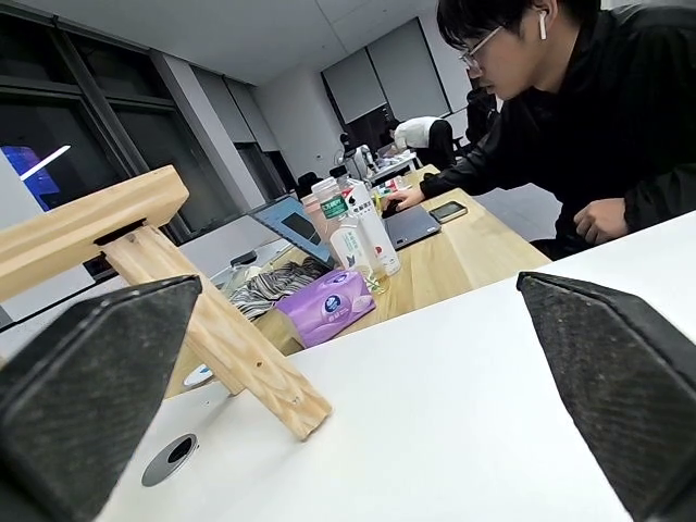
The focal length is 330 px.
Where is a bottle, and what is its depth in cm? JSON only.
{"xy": [351, 247], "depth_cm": 53.6}
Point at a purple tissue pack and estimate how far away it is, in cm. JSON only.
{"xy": [337, 299], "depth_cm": 47.7}
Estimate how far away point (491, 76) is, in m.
0.638
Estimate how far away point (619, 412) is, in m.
0.062
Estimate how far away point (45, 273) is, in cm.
22.4
